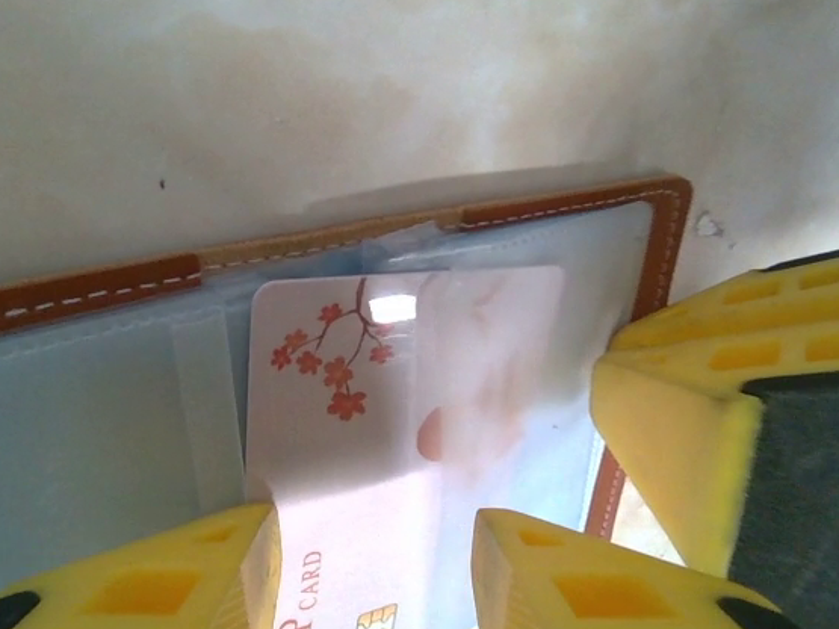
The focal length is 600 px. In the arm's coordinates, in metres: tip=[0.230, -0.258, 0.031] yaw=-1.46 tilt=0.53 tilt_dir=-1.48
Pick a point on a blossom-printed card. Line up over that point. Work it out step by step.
Blossom-printed card: pixel (390, 381)
Spot straight below the gripper: (346, 493)
Offset right in the picture ~ 0.009 m
Offset up in the picture ~ 0.019 m
Picture right, in the arm's axes = (cos(yaw), sin(yaw)) = (cos(-1.46), sin(-1.46)) = (0.111, -0.994)
Picture up, in the arm's axes = (-sin(yaw), cos(yaw)) = (0.994, 0.111)
Move = offset right * picture right + offset up * picture up = 0.009 * (0.111, -0.994) + 0.019 * (0.994, 0.111) = (0.020, -0.007) m
New position = tip + move = (0.230, -0.258) + (0.020, -0.007) = (0.250, -0.265) m
Length of the move = sqrt(0.020**2 + (-0.007)**2) = 0.021 m
Lined up already (within 0.02 m)? 0.021 >= 0.02, so no
